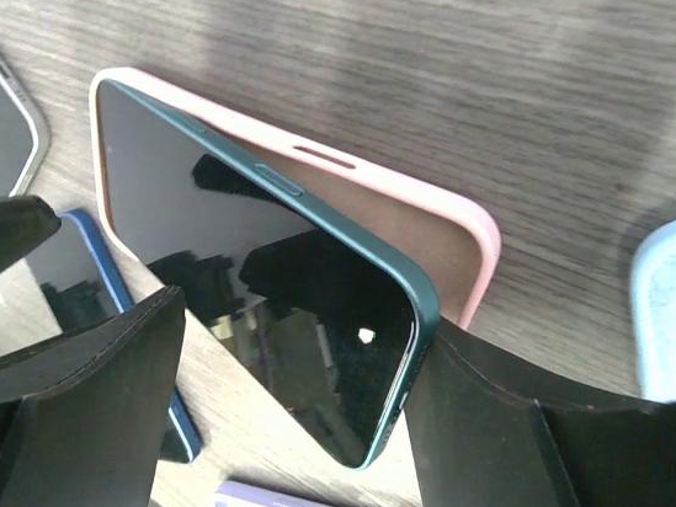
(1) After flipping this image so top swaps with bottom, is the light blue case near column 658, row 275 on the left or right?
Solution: right
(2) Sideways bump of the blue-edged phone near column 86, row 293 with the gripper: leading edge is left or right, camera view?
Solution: left
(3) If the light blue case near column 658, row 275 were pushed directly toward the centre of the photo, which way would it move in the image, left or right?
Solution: left
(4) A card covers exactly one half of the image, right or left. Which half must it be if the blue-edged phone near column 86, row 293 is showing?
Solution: right
